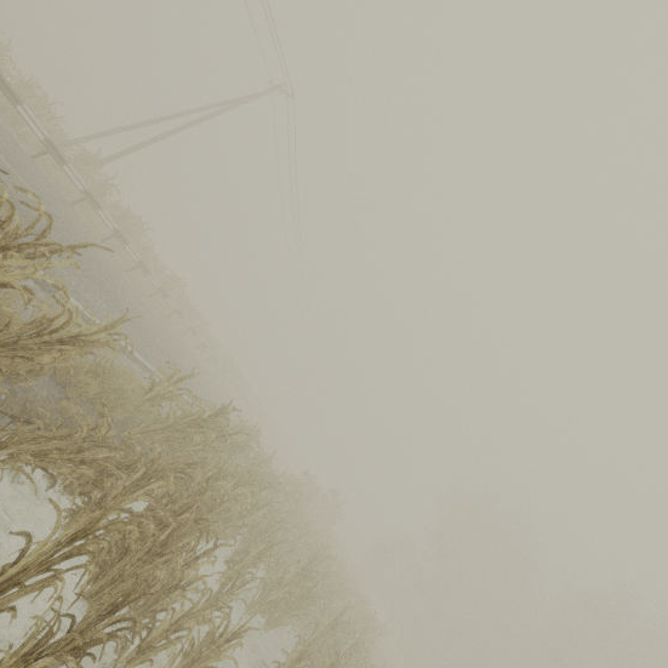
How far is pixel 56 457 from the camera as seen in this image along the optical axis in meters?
4.46

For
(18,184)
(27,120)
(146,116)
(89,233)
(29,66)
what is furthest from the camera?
(146,116)

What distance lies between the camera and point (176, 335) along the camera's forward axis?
20282mm

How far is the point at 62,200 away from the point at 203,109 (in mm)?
12086

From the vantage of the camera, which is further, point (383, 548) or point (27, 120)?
point (383, 548)

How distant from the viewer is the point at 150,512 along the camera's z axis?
4666 millimetres

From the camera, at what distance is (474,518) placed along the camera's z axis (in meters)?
32.8

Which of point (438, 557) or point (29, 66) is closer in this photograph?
point (438, 557)

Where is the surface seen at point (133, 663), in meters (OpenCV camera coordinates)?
(-2.26, 3.73, 4.24)

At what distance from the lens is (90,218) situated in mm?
17099

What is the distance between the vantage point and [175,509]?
512 cm

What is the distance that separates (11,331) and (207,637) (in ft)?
14.6

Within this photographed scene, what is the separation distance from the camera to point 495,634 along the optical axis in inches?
1163

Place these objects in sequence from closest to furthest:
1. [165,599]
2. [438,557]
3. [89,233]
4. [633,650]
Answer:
[165,599]
[89,233]
[633,650]
[438,557]

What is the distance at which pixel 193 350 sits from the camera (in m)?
24.1

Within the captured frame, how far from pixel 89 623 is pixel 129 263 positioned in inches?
767

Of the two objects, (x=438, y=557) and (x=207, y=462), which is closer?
(x=207, y=462)

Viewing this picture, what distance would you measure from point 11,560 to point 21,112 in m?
12.9

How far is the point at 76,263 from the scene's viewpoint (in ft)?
13.8

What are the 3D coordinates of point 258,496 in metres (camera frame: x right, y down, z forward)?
(-1.82, 3.95, 9.24)
